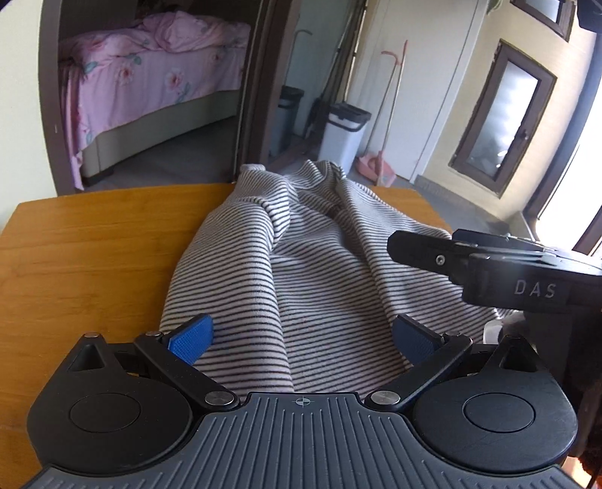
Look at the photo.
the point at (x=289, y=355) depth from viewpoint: 17.4 cm
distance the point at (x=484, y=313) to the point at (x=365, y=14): 176.3 cm
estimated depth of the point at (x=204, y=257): 18.9 cm
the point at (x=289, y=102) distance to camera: 139.1 cm
